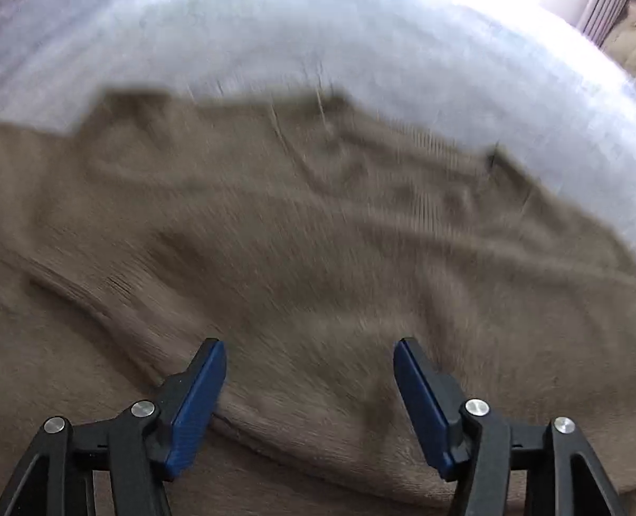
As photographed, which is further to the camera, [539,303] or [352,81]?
[352,81]

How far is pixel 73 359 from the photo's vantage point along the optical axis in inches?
4.37

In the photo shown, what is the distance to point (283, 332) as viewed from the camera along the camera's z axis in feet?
0.43

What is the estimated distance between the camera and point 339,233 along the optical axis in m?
0.16

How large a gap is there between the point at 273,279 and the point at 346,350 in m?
0.04

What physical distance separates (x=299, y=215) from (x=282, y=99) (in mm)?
98

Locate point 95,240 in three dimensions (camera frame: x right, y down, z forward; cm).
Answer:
(-11.6, -1.0, 14.0)

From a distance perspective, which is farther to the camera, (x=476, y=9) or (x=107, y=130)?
(x=476, y=9)

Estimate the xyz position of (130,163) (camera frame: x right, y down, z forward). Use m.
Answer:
(-0.114, -0.058, 0.167)

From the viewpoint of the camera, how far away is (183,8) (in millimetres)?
361

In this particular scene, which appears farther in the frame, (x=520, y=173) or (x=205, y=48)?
(x=205, y=48)

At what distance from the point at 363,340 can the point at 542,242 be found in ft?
0.43

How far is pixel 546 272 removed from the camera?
154 mm

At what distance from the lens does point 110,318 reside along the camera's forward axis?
12.4 centimetres

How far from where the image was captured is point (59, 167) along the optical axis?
0.490ft

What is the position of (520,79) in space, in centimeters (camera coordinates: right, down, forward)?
(24.5, -21.6, 28.8)

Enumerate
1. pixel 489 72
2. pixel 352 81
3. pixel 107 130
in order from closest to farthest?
1. pixel 107 130
2. pixel 352 81
3. pixel 489 72

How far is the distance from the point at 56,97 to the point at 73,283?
282mm

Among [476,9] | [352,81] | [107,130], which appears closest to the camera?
[107,130]

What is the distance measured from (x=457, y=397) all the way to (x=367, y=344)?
56 mm

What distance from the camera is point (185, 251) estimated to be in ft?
0.47

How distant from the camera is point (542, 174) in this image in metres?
0.21

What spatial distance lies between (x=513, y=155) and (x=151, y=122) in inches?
10.55
